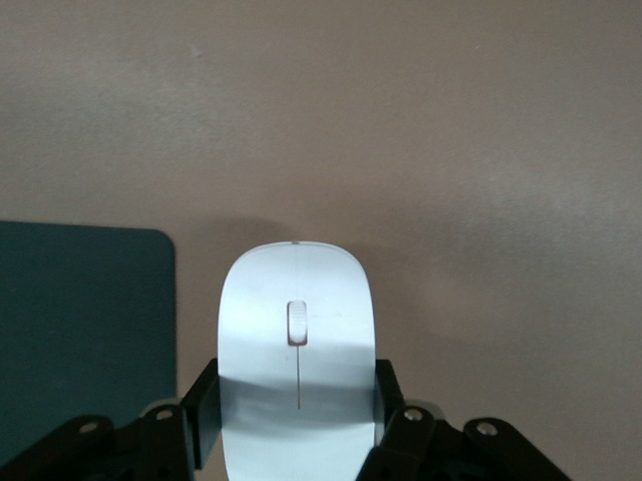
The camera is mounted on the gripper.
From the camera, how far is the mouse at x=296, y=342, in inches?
The depth is 5.3 in.
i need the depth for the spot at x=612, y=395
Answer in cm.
Roughly 21.2 cm.
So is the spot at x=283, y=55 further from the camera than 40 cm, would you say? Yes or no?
no
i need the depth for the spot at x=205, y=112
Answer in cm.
Roughly 18.6 cm.
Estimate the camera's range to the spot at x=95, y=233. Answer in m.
Roughly 0.196 m from the viewpoint.
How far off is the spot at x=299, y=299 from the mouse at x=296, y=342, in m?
0.015 m or so.
